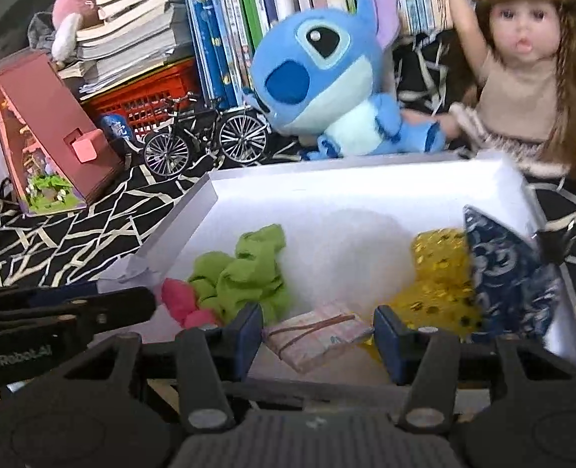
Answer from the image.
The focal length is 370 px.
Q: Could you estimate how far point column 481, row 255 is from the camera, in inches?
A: Somewhere near 6.5 inches.
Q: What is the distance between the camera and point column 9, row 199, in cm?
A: That's 54.6 centimetres.
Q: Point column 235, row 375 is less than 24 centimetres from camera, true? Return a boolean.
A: true
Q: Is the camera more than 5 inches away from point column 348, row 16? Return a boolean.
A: true
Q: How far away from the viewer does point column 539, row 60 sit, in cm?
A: Roughly 24.6 centimetres from the viewpoint.
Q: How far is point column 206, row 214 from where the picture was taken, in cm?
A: Its depth is about 37.9 centimetres.
